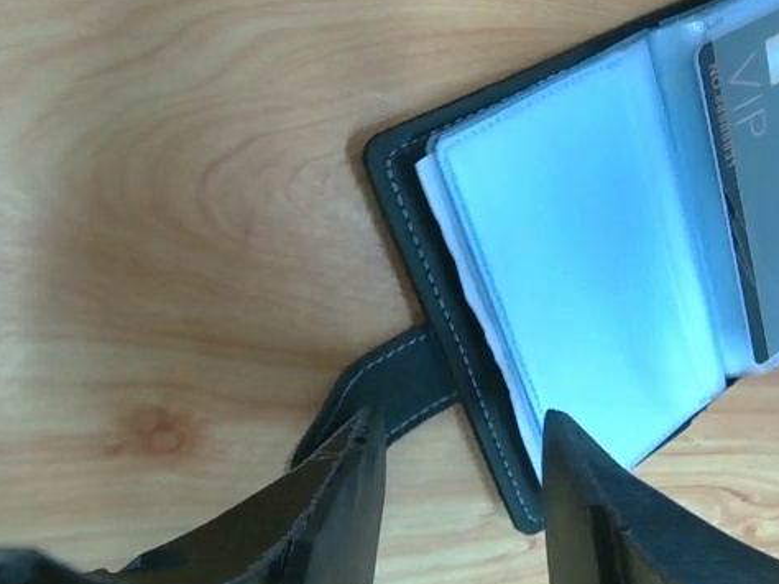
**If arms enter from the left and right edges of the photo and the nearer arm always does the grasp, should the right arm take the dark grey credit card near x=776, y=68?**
yes

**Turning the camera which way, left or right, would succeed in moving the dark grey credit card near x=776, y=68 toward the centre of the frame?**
right

